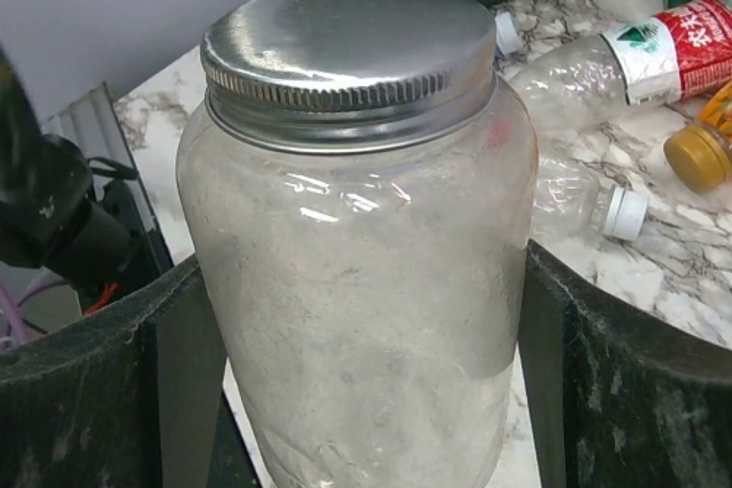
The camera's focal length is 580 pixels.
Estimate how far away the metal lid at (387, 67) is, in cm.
9.3
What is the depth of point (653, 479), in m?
0.07
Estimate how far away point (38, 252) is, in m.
0.42
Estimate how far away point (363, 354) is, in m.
0.10
